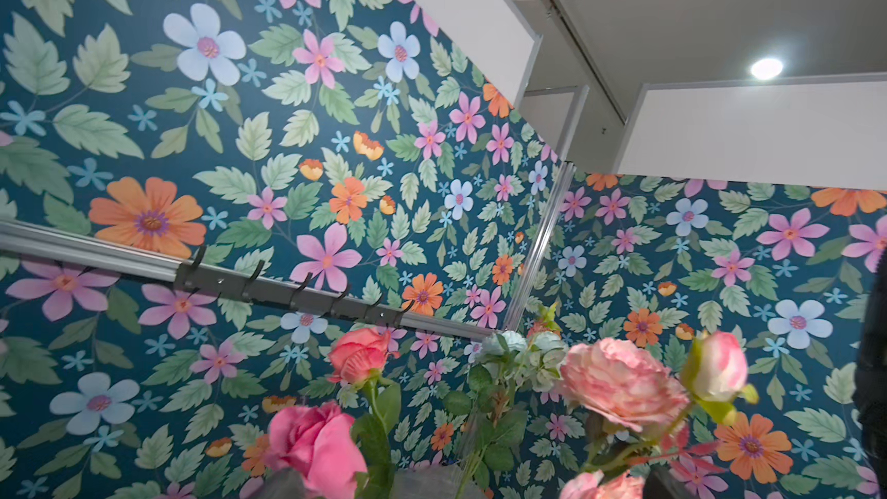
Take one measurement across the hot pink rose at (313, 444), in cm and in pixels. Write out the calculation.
True span: about 6.4 cm
Edge pixels: (270, 424), (366, 468)
Span in pixels = sqrt((366 - 270)^2 + (468 - 424)^2) = 106 px
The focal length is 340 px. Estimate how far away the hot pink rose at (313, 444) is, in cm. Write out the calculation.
Distance = focal length * true span / span in pixels = 340 * 6.4 / 106 = 20.5 cm
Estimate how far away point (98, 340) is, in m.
0.48
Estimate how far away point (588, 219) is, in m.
1.03
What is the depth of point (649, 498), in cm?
9.2
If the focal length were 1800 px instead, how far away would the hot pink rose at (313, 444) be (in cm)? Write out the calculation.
Distance = focal length * true span / span in pixels = 1800 * 6.4 / 106 = 108.7 cm
